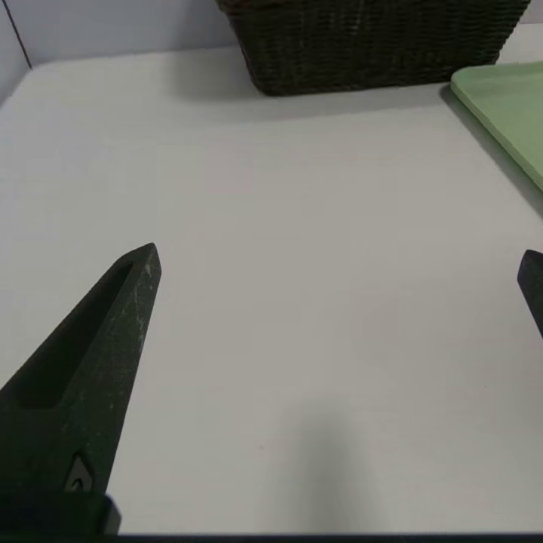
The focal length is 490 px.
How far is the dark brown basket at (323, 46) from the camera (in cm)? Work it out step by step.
True size ≈ 24.0 cm
Edges: (241, 47), (501, 47)
Size in pixels = 501 - 241 = 260 px
Distance = focal length * true size / size in pixels = 490 * 24.0 / 260 = 45.2 cm
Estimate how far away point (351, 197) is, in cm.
33.3
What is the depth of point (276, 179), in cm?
35.3
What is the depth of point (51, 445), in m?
0.07
